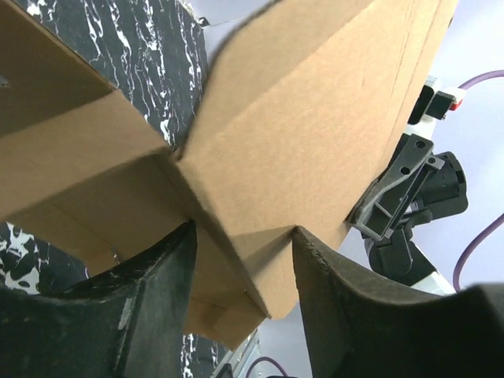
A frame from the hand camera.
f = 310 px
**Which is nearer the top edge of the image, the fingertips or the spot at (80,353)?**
the fingertips

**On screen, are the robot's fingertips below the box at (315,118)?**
yes

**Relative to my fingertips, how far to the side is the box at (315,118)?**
2.7 cm right

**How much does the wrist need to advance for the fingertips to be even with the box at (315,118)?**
1.0 cm

